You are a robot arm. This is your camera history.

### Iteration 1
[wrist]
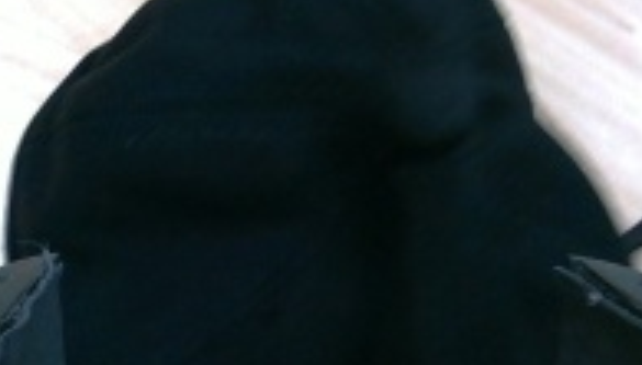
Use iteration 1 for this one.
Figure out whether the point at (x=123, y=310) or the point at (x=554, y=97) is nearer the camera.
the point at (x=123, y=310)
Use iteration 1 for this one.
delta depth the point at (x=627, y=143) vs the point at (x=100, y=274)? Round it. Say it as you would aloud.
thirteen centimetres

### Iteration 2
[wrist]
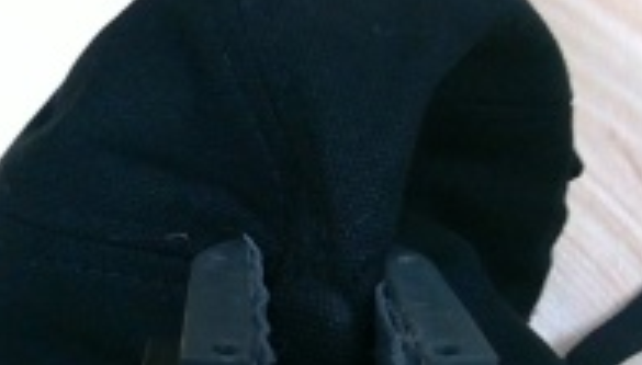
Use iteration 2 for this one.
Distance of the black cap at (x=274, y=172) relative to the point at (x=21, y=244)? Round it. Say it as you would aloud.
five centimetres
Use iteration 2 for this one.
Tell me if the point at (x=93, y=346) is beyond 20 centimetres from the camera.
no
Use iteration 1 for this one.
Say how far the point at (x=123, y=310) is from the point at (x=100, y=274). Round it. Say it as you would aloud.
one centimetre
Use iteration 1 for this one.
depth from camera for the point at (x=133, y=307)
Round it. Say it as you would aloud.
seventeen centimetres
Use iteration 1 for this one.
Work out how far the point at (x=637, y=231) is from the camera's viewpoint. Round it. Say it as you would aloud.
twenty-eight centimetres
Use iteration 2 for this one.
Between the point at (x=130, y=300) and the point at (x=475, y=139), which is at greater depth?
the point at (x=475, y=139)
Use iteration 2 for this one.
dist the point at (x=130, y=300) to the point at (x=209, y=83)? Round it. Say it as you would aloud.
four centimetres
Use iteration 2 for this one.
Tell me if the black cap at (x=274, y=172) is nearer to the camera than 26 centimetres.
yes
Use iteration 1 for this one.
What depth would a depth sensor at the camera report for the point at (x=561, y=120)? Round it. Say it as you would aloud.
twenty-nine centimetres
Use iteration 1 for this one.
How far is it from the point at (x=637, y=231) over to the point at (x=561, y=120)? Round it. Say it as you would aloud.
five centimetres
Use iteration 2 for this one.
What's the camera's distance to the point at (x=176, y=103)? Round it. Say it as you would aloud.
twelve centimetres
